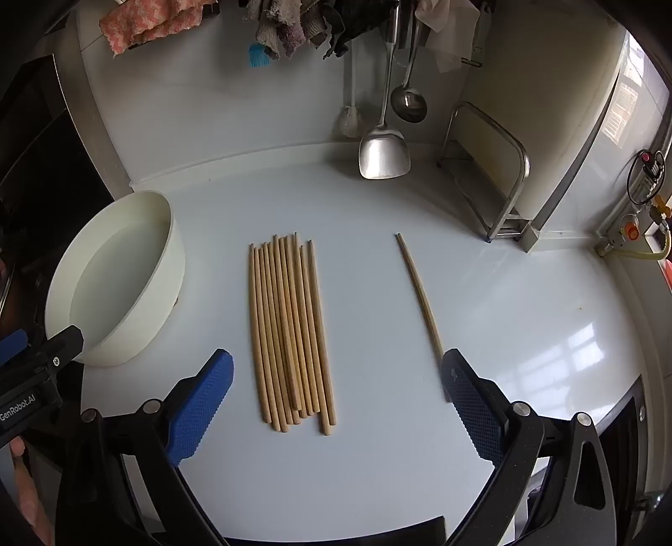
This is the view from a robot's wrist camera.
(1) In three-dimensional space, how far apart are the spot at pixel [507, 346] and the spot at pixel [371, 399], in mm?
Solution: approx. 190 mm
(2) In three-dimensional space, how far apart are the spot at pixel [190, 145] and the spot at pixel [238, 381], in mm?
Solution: approx. 430 mm
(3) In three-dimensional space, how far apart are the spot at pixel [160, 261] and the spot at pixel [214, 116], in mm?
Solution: approx. 296 mm
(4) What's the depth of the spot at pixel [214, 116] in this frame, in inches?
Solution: approx. 13.6 in
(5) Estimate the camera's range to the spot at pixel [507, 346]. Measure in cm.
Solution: approx. 27.3 cm
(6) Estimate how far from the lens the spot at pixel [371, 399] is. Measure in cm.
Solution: approx. 24.7 cm
